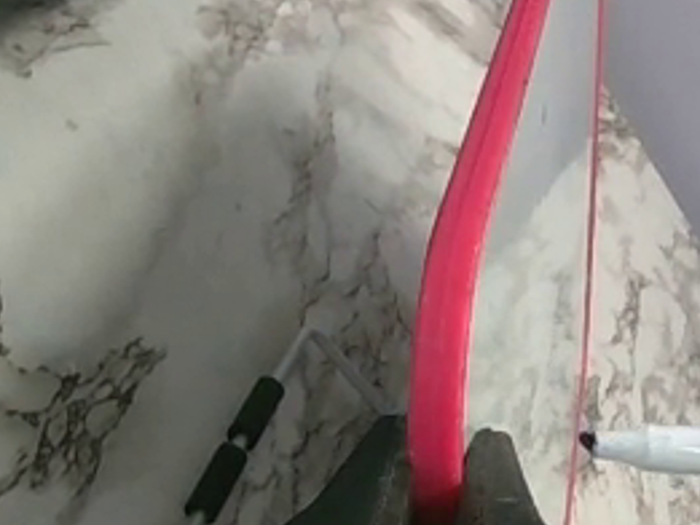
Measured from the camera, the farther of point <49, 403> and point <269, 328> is point <269, 328>.
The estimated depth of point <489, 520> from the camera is 10.4 centimeters.
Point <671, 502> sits 58.1 centimeters from the camera.
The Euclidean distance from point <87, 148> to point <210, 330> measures 7.2 centimeters.
